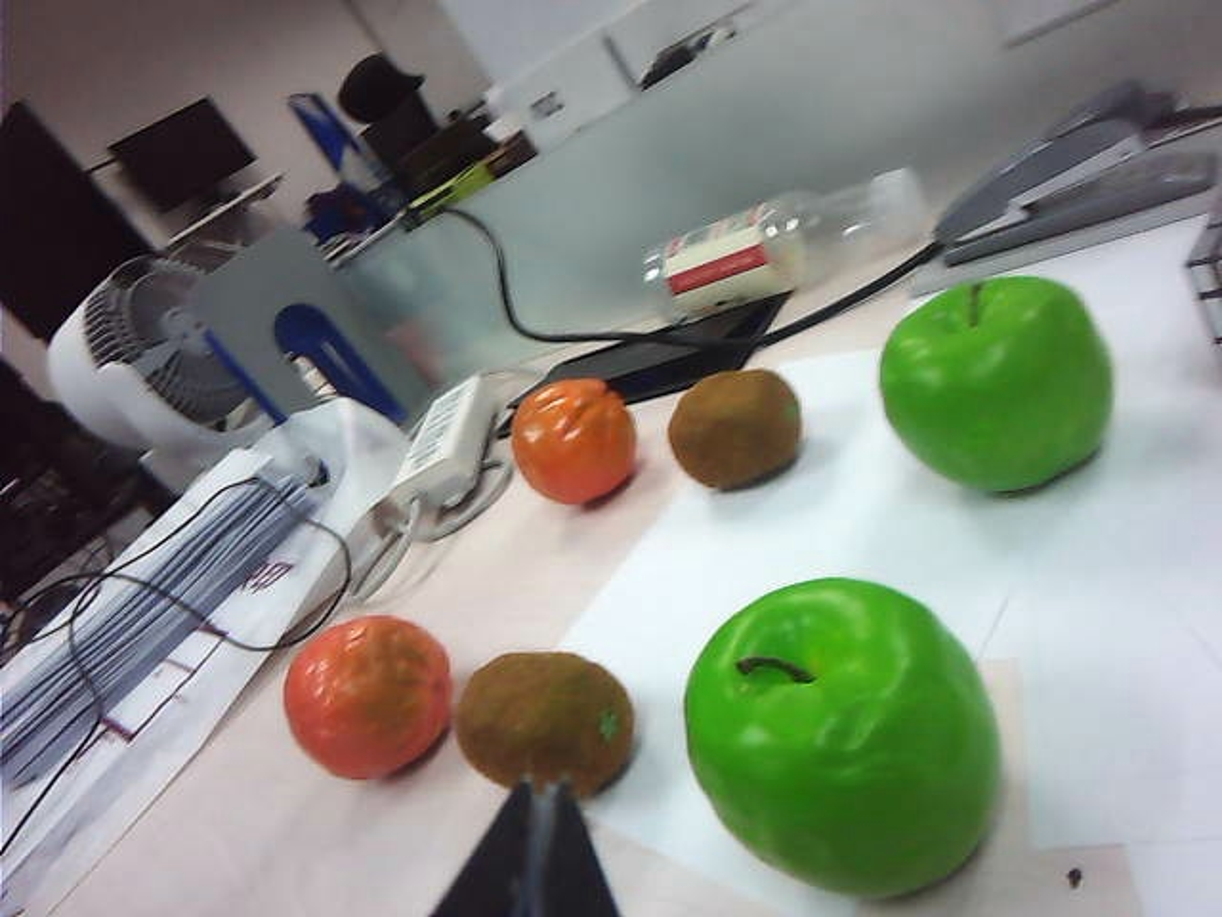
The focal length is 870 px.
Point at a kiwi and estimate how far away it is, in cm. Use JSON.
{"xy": [545, 717], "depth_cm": 31.2}
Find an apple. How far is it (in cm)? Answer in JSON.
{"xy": [995, 373], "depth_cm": 30.5}
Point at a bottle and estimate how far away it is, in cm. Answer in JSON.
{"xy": [787, 243], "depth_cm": 58.7}
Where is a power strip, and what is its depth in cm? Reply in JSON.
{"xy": [440, 472], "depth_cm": 64.0}
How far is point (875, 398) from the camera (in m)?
0.443
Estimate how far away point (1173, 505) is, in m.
0.284
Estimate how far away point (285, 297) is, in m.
0.886
